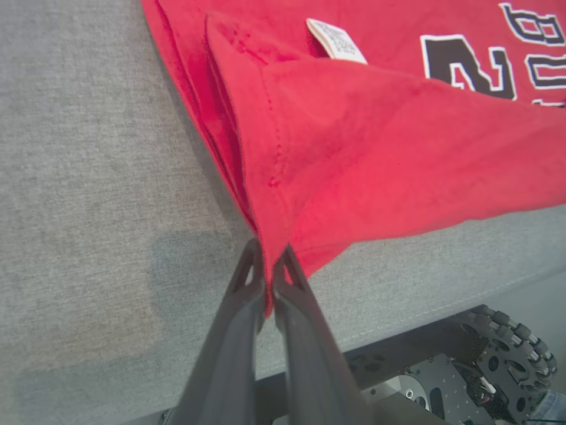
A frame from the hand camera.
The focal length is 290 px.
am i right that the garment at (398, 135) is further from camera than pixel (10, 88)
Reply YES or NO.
YES

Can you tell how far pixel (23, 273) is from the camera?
approximately 10.8 centimetres

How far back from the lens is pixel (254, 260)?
approximately 9.2 centimetres

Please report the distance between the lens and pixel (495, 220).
approximately 19.6 centimetres

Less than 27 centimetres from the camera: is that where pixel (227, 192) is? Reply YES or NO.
YES

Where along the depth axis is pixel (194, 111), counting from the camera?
approximately 12.2 centimetres

